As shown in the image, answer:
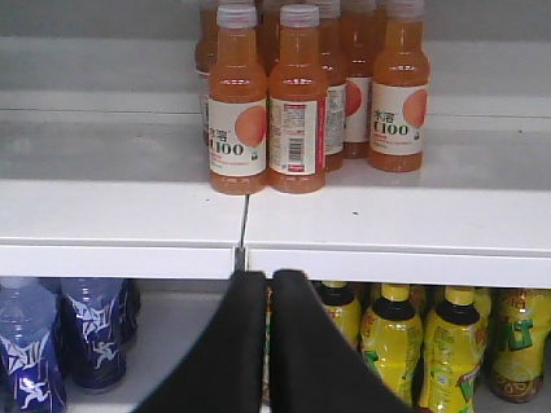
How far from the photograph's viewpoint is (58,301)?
0.78m

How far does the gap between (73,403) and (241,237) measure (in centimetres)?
37.6

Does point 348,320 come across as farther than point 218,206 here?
Yes

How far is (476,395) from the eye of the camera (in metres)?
0.84

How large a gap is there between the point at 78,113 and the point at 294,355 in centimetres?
86.3

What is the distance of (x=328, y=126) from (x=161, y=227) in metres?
0.22

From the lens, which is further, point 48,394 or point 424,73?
point 48,394

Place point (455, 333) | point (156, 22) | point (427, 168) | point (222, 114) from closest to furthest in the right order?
point (222, 114), point (455, 333), point (427, 168), point (156, 22)

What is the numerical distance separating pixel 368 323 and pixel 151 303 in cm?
41.7

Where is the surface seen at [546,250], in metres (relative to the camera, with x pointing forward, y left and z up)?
(0.591, -0.245, -0.040)

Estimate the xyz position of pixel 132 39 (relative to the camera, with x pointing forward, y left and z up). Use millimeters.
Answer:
(856, 194, 227)

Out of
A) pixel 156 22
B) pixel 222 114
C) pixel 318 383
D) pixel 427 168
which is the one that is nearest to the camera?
pixel 318 383

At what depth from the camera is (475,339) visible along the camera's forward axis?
709 millimetres

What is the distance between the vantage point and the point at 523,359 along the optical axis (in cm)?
80.4

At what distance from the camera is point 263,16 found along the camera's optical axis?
0.67m

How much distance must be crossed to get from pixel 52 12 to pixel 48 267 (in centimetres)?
41.0

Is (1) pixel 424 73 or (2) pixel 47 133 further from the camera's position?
(2) pixel 47 133

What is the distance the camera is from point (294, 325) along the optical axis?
9.5 cm

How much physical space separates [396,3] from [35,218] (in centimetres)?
44.2

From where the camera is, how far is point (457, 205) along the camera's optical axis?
0.68 metres

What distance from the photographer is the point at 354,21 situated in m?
0.73

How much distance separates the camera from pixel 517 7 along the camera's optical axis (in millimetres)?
826

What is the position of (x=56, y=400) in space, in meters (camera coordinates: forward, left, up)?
(0.775, 0.258, -0.228)
